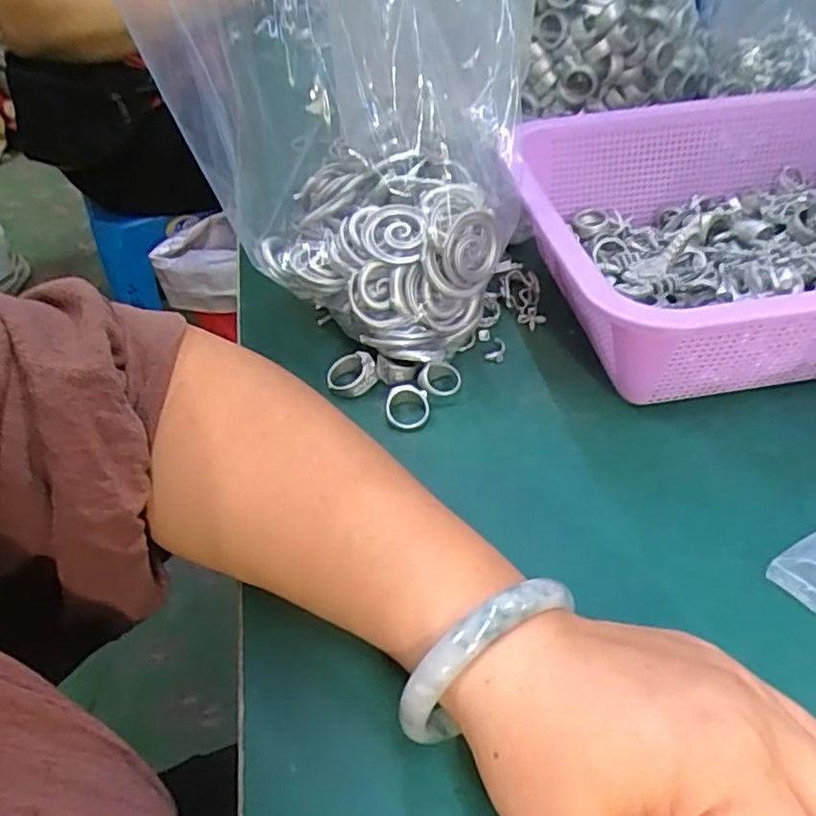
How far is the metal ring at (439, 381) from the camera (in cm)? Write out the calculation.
Edges: (417, 379), (461, 379)
Actual size ≈ 2.4 cm
Size in pixels = 461 - 417 = 44 px
Focal length ≈ 650 px
Distance = focal length · actual size / size in pixels = 650 · 2.4 / 44 = 35.5 cm
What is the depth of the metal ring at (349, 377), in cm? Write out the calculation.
Edges: (326, 377), (378, 377)
Actual size ≈ 2.9 cm
Size in pixels = 378 - 326 = 52 px
Distance = focal length · actual size / size in pixels = 650 · 2.9 / 52 = 36.2 cm
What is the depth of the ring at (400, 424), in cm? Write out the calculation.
Edges: (407, 383), (407, 432)
Actual size ≈ 2.6 cm
Size in pixels = 432 - 383 = 49 px
Distance = focal length · actual size / size in pixels = 650 · 2.6 / 49 = 34.5 cm
